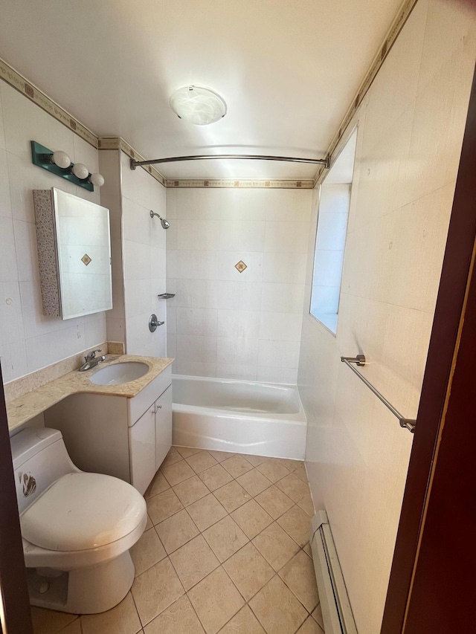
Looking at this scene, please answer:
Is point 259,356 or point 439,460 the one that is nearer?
point 439,460

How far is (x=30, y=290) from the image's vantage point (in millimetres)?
1303

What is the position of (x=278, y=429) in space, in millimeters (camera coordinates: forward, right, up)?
(2070, 345, -956)

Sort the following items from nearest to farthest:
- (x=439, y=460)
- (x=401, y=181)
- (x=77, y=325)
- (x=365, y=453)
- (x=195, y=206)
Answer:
(x=439, y=460)
(x=401, y=181)
(x=365, y=453)
(x=77, y=325)
(x=195, y=206)

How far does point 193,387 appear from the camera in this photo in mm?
2848

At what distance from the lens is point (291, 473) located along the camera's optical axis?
1.95m

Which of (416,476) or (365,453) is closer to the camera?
(416,476)

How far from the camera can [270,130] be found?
159 centimetres

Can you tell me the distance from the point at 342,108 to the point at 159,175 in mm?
1748

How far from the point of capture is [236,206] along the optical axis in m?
2.53

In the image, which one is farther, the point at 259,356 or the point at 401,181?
the point at 259,356

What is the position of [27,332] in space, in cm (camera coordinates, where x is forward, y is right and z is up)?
(130, -113, -8)

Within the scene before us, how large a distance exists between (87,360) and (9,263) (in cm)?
78

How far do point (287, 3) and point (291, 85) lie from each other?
0.38m

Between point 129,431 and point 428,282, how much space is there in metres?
1.56

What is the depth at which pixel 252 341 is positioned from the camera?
2.77m

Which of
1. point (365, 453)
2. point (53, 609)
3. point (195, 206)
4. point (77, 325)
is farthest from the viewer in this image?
point (195, 206)

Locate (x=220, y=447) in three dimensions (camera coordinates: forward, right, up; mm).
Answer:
(2158, -155, -1161)

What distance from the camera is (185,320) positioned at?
2812mm

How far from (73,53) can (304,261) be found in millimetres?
2150

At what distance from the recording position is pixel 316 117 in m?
1.43

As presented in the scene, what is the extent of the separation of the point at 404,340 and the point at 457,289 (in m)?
0.33

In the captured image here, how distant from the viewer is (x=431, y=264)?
1.99 feet
